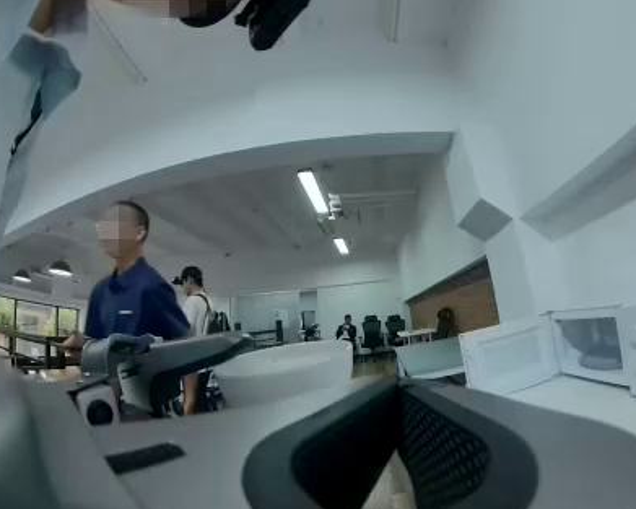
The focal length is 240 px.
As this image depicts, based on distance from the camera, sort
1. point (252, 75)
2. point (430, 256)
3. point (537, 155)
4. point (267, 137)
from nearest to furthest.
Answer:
1. point (537, 155)
2. point (267, 137)
3. point (252, 75)
4. point (430, 256)

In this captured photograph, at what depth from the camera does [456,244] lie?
187.6cm

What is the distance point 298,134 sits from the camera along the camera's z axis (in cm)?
139.5

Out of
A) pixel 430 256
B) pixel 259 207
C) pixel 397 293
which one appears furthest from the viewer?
pixel 397 293

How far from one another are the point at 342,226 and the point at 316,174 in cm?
149.2

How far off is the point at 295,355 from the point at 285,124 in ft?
5.003

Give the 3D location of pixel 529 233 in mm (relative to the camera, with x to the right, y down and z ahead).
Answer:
(965, -104, 860)

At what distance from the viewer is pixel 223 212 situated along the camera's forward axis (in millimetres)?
4354

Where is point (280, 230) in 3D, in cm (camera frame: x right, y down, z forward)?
(-75.8, -48.7, 512.1)

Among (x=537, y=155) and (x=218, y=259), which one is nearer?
(x=537, y=155)

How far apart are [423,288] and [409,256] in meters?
0.990

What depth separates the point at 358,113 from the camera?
1342 mm

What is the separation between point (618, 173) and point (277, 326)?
5609mm

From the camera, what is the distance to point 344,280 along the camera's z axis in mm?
5317

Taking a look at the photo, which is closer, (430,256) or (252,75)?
(252,75)

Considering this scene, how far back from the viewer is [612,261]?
18.36 inches

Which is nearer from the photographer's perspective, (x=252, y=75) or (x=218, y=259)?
(x=252, y=75)

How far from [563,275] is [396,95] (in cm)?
140.8

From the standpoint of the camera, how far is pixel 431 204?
250.3 cm

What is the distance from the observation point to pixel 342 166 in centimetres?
309.1

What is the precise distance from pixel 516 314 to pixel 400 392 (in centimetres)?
128.6

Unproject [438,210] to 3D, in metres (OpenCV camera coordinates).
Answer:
(1.202, -0.461, 2.271)

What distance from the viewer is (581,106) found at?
414mm
